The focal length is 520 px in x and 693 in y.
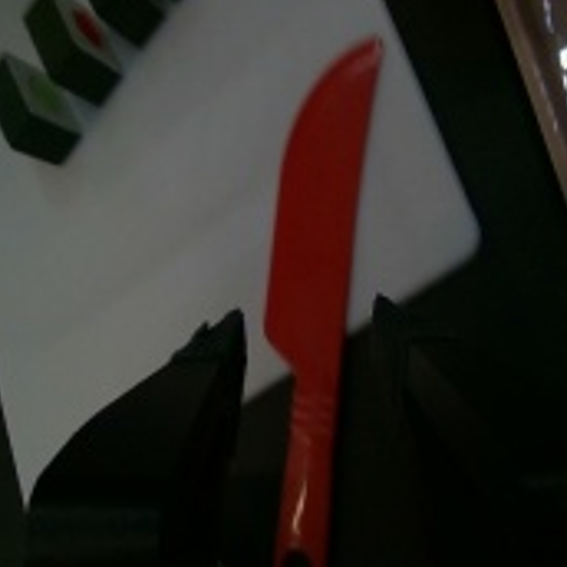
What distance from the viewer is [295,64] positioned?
245 mm

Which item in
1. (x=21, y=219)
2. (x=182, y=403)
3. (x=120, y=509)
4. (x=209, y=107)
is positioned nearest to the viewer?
(x=120, y=509)

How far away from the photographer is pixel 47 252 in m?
0.298

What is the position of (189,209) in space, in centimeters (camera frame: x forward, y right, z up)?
(26.5, -4.8, 2.9)

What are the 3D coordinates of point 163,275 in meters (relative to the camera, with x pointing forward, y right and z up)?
(0.270, -0.063, 0.003)

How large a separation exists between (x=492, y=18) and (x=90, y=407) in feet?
0.813

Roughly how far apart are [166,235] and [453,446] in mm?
202

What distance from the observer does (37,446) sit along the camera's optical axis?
29.6cm

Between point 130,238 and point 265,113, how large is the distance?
0.091m

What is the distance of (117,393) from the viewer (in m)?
0.279

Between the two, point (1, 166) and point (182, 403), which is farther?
point (1, 166)

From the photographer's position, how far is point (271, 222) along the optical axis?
0.247 metres

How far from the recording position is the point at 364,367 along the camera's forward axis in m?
0.231

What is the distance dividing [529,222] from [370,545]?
4.83 inches

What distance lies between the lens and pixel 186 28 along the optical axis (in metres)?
0.268

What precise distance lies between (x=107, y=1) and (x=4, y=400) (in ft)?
0.603

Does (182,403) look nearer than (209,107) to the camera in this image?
Yes

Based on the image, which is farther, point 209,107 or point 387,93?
point 209,107

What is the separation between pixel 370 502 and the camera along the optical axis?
0.228 m

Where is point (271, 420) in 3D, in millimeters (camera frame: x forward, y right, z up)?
(247, -5, -49)

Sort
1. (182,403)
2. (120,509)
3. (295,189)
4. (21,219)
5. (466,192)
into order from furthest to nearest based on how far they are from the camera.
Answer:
(21,219)
(295,189)
(466,192)
(182,403)
(120,509)

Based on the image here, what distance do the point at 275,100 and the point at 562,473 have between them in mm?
201

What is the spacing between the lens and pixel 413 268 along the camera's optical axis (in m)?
0.221
